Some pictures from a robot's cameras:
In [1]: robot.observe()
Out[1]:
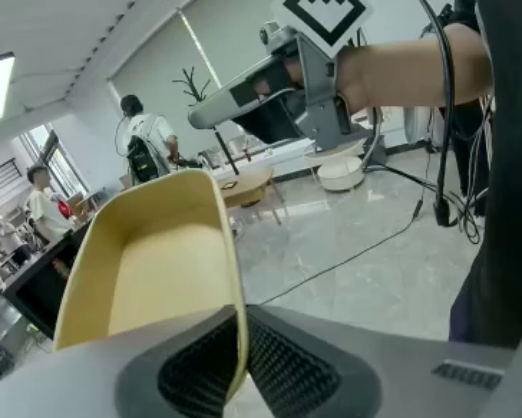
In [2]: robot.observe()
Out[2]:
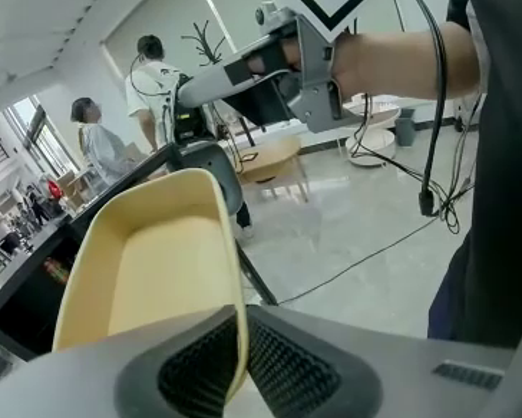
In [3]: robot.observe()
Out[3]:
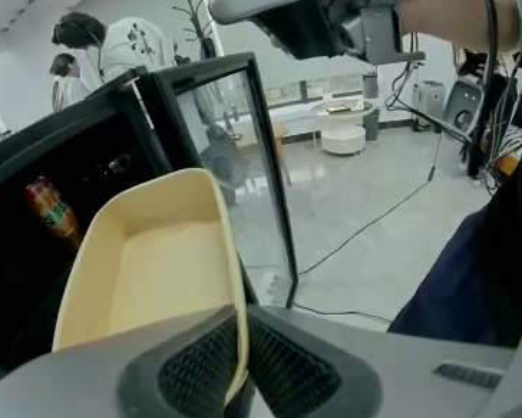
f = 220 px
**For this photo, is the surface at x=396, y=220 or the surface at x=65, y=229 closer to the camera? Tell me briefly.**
That's the surface at x=65, y=229.

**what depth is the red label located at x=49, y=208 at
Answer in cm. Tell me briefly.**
Approximately 25 cm.

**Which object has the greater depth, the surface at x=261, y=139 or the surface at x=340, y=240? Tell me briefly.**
The more distant is the surface at x=340, y=240.

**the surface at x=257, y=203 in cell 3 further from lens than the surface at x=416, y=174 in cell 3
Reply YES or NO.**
NO.

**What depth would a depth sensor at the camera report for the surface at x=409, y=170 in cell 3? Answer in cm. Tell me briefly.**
It's roughly 166 cm from the lens.

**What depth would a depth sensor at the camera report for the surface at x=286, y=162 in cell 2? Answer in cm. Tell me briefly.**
Roughly 163 cm.

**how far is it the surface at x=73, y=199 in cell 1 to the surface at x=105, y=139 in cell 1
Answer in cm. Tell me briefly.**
approx 206 cm

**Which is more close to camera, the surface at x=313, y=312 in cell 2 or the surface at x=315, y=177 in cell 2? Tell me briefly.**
The surface at x=313, y=312 in cell 2 sits closer.

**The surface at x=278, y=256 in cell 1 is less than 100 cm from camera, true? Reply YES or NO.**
NO.

